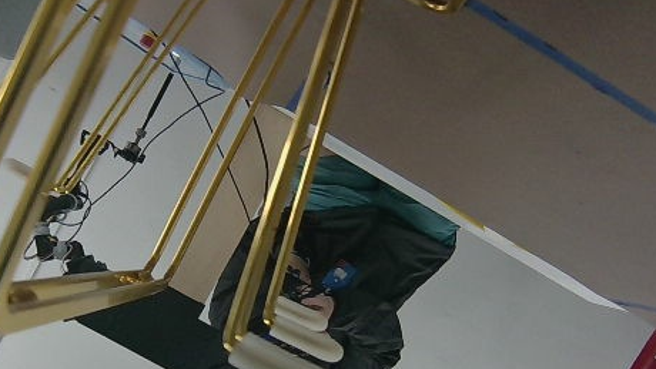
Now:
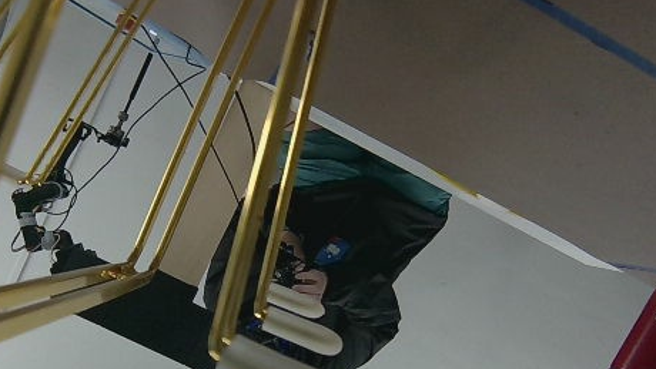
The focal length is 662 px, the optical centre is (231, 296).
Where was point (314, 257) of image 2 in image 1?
[321, 280]
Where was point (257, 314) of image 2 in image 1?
[266, 320]
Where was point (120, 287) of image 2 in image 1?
[138, 290]
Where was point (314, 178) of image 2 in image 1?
[325, 203]
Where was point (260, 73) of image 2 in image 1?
[278, 98]
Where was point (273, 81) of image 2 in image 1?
[291, 107]
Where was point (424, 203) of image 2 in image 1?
[432, 233]
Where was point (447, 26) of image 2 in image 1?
[458, 64]
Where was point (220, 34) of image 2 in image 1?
[241, 60]
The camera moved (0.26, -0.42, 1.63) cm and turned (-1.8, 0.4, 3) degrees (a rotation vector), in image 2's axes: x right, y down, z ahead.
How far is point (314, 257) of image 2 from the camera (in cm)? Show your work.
Match in image 1: (321, 280)
Lens distortion: small
Corrected for the turn = (321, 280) rotated by (1.8, -0.4, -3) degrees = (315, 255)
Disparity in y = 255 − 257 = -2 px, too small to triangulate
Depth by eye ≈ 163.0 cm
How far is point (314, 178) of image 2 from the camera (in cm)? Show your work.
Match in image 1: (325, 203)
Lens distortion: small
Corrected for the turn = (325, 203) rotated by (1.8, -0.4, -3) degrees = (315, 177)
Disparity in x = 315 − 314 = 1 px, too small to triangulate
Depth by eye ≈ 158.3 cm
